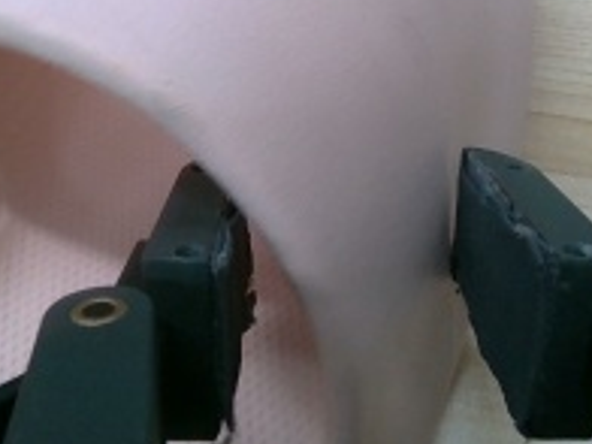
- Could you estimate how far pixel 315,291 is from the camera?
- about 7.1 cm
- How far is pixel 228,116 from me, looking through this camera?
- about 6.6 cm
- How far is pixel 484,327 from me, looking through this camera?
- about 8.7 cm
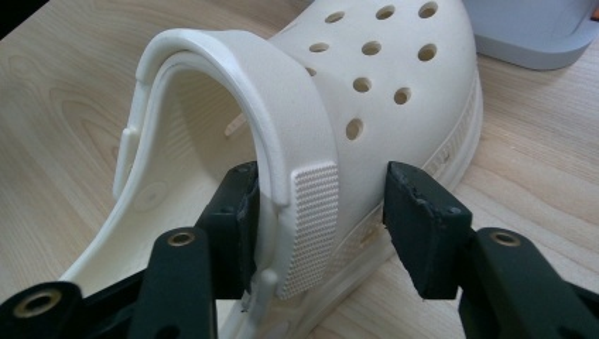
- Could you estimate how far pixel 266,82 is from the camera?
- about 7.2 cm
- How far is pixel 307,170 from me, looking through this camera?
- about 7.5 cm
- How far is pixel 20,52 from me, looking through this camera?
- about 31.8 cm
